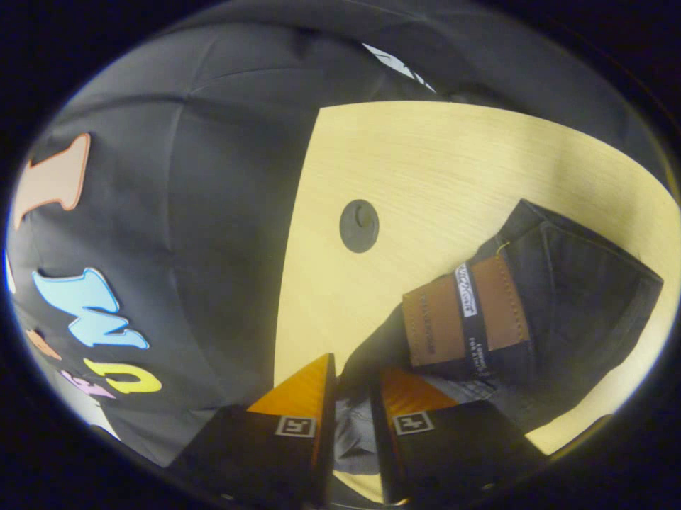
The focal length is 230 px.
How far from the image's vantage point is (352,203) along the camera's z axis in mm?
270

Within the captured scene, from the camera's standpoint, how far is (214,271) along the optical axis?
1.663ft

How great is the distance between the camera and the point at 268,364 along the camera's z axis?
832 millimetres

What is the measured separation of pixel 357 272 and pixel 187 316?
21.31 inches

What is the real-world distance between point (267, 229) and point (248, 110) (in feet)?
1.091

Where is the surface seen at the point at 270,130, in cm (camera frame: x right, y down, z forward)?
(-15.7, -31.4, 41.9)

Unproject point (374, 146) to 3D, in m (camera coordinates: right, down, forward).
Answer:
(0.038, -0.139, 0.229)

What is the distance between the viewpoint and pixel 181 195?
1.251 feet

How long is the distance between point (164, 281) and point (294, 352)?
37.5cm

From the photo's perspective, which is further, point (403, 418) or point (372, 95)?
point (372, 95)

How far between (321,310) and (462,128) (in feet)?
1.076

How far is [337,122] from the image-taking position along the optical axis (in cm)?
28.0

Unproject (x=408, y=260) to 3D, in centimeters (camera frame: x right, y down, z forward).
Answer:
(6.5, 0.6, 20.8)

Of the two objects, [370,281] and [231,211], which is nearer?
[370,281]

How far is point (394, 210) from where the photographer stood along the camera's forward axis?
219 millimetres

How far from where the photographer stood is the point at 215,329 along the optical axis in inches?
23.15

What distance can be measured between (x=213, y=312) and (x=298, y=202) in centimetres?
44.3

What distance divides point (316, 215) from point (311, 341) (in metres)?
0.255

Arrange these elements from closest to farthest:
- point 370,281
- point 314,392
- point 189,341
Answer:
point 314,392 < point 370,281 < point 189,341

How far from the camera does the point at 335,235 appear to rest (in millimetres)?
301

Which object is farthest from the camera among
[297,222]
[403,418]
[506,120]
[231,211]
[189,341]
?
[189,341]

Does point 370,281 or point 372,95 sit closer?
point 370,281

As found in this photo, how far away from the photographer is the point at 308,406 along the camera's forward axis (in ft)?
0.242
